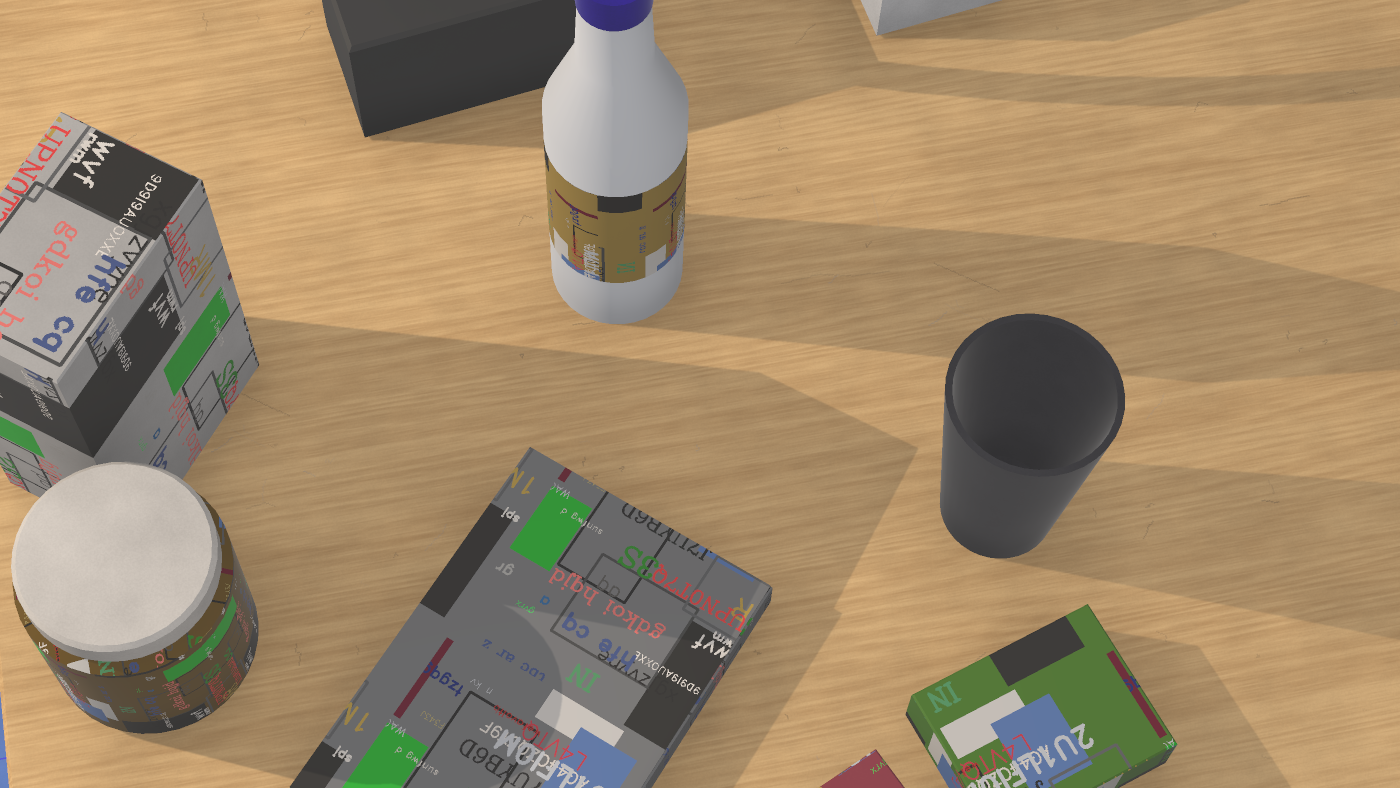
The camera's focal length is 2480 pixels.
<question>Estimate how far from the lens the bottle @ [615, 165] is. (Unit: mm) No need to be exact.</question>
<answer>998 mm</answer>
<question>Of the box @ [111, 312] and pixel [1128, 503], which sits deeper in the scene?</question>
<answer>Pixel [1128, 503]</answer>
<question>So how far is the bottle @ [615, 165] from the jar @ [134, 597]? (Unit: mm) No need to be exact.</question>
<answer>254 mm</answer>
